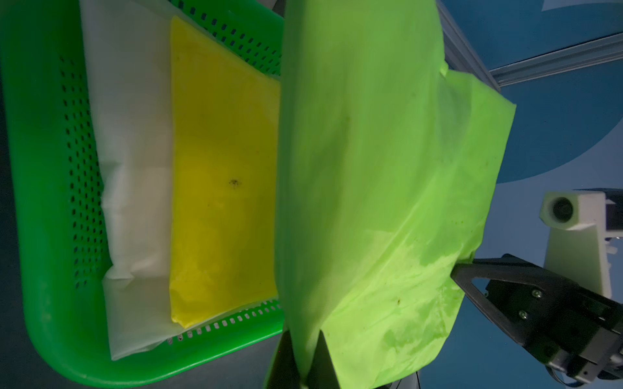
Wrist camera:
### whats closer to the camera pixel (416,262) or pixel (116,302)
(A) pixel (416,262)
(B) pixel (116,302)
(A)

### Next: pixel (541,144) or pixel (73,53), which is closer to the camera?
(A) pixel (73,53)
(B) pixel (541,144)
(A)

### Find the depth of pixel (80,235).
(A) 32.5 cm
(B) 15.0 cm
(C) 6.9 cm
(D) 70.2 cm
(B)

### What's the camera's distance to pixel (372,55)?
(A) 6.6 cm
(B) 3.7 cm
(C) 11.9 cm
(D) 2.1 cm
(A)

